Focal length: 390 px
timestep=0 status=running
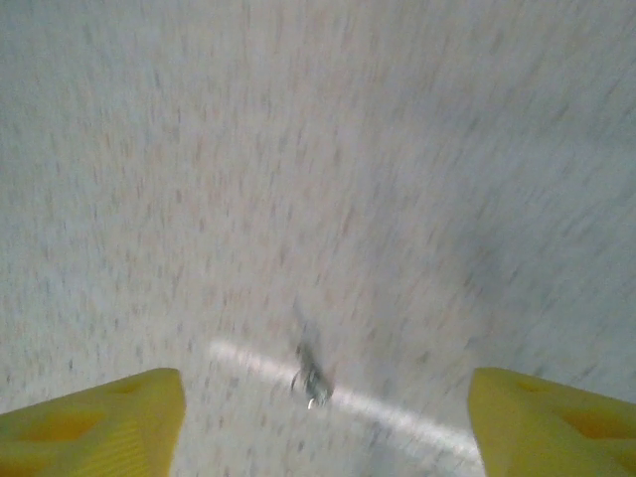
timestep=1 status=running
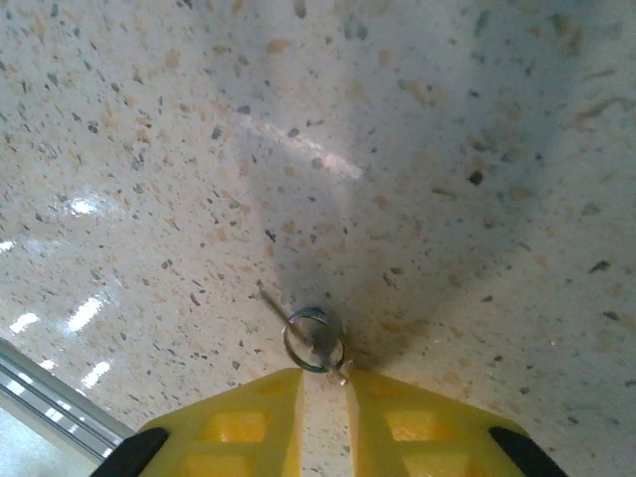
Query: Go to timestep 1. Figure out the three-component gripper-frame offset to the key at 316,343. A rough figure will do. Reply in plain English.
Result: In the end effector's own frame, reaching the key at 316,343 takes a move of 0.00 m to the left, 0.01 m up and 0.00 m forward.
